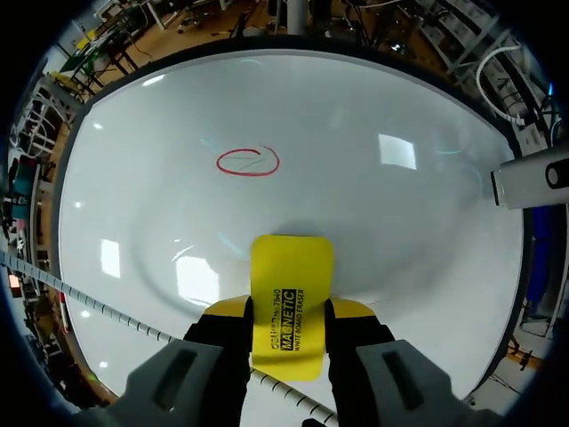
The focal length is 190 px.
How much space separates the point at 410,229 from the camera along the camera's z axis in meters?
0.134

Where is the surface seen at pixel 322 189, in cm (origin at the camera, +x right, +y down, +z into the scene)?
(2.5, -2.1, 13.7)

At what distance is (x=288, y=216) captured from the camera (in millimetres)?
135

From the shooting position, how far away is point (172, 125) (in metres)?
0.143

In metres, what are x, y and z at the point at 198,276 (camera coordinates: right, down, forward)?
(-0.072, 0.046, 0.131)

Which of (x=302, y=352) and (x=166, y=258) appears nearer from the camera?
(x=302, y=352)

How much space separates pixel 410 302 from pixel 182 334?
8.14 inches

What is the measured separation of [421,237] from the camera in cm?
13.3

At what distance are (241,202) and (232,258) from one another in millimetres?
42

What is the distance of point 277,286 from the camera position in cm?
10.0

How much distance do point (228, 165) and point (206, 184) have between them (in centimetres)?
2.3

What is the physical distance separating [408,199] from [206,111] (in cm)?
19.9

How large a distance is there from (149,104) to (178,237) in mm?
171

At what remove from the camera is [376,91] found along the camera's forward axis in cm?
14.7

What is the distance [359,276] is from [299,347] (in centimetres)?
6.9

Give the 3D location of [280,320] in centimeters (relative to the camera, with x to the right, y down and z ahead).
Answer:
(-0.5, 5.9, 9.6)

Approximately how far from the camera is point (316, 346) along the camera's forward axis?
9.3cm

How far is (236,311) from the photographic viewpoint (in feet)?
0.266

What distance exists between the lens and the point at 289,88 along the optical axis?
146 mm

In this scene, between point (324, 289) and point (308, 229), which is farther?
point (308, 229)
